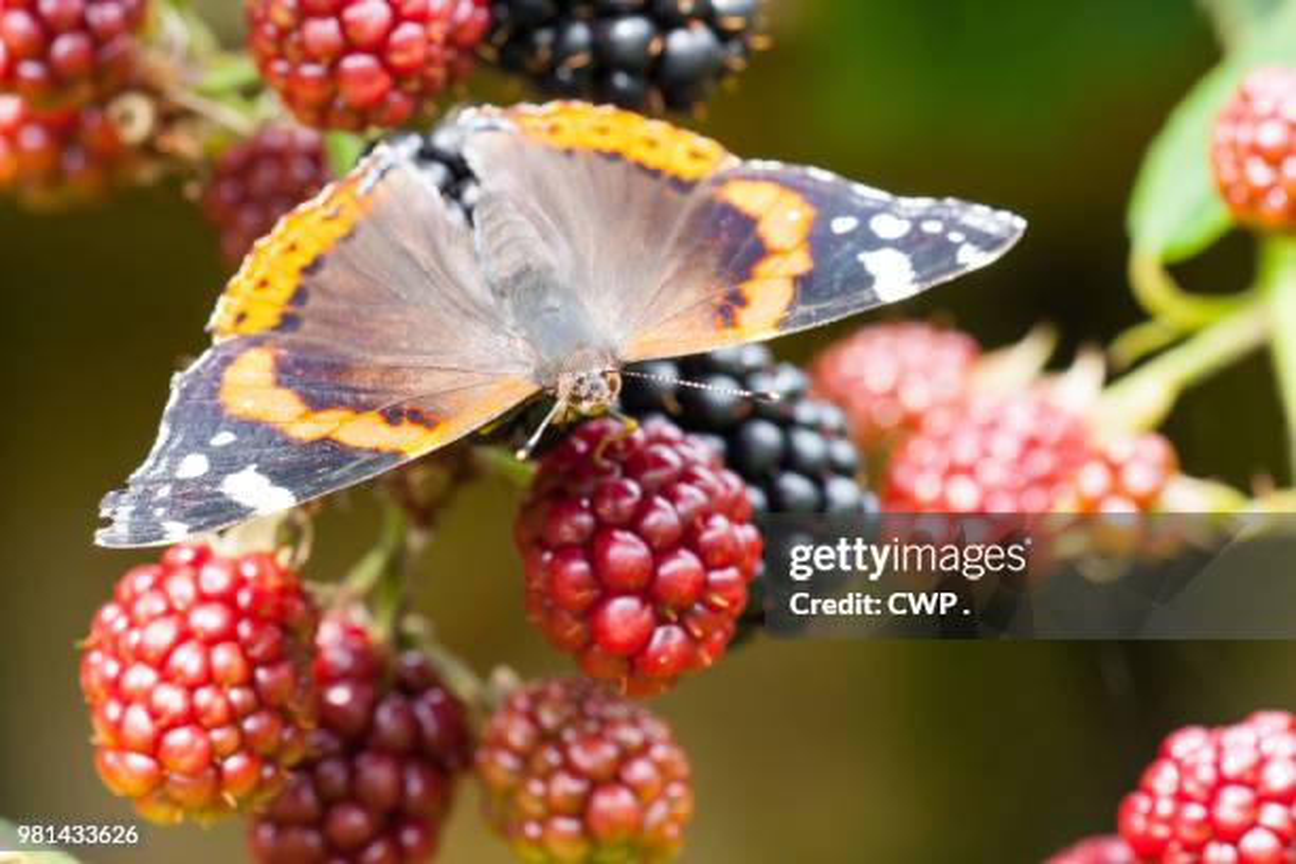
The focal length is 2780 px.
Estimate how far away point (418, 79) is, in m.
0.17
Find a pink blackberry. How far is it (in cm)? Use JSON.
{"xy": [636, 551], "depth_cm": 16.1}
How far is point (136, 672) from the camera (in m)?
0.16
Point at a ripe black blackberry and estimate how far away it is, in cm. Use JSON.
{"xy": [759, 437], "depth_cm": 17.6}
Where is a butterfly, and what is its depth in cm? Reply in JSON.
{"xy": [509, 299], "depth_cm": 17.6}
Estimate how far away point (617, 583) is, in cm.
16.1
